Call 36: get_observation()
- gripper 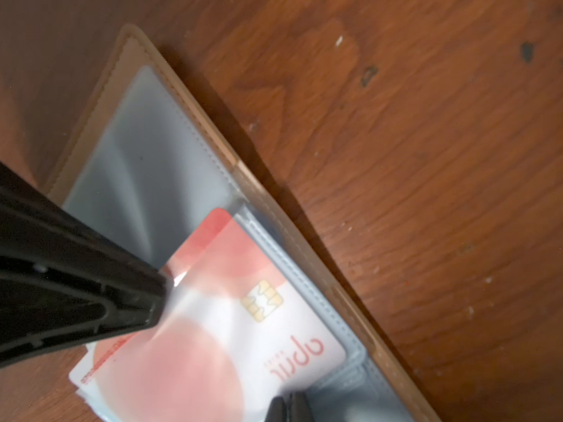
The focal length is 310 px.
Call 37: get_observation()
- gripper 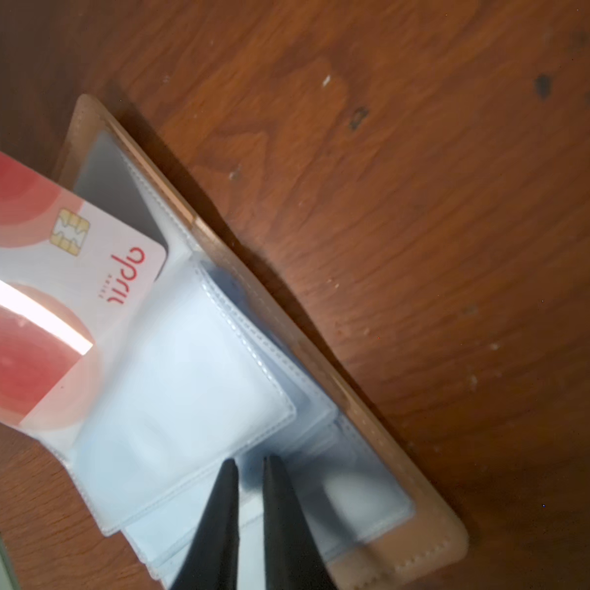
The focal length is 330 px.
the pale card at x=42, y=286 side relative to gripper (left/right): left
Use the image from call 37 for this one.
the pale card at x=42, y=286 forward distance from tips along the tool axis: 31 mm
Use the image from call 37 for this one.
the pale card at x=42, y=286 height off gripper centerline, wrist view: 41 mm up
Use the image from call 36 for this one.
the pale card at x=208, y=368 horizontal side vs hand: left
